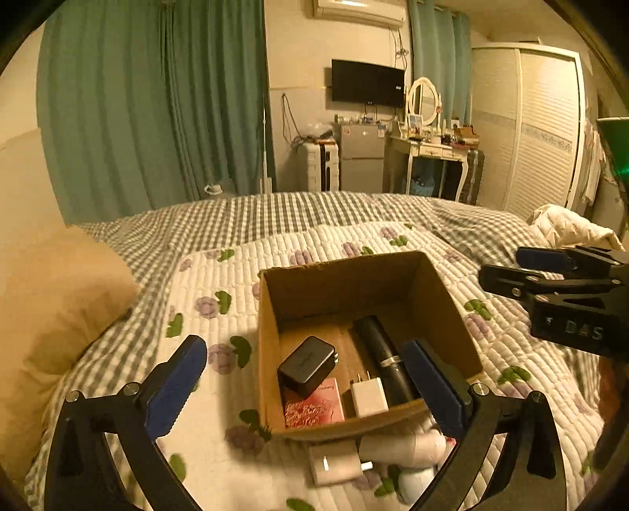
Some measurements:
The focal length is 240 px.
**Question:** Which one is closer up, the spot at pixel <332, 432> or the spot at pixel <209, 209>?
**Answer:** spot at pixel <332, 432>

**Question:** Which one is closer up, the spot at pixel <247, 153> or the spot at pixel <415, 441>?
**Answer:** spot at pixel <415, 441>

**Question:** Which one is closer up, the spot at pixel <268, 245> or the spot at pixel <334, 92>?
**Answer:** spot at pixel <268, 245>

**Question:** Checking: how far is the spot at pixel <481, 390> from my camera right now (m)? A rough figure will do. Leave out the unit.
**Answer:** 0.06

